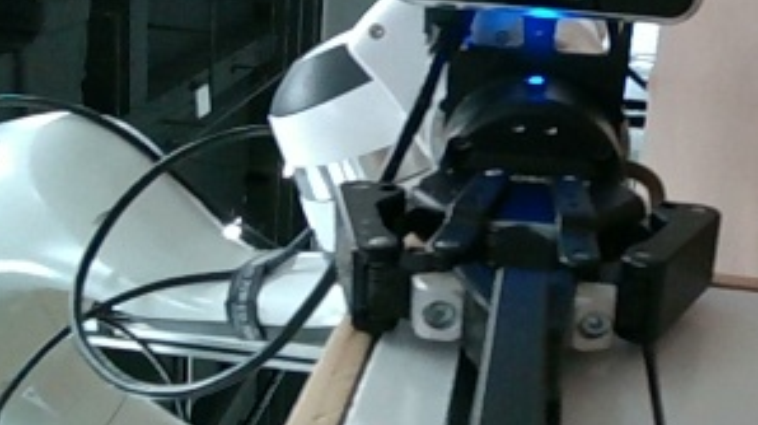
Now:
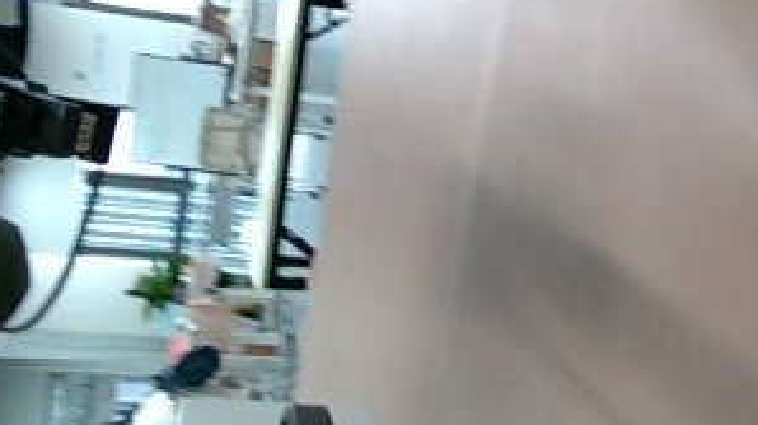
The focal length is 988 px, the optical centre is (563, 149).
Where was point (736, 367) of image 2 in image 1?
out of view
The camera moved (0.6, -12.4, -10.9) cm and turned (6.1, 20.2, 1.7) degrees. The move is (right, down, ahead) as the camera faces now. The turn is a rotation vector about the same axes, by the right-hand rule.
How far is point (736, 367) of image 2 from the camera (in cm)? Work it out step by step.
Match in image 1: out of view, so can't triangulate
Depth by eye ≈ 37.7 cm
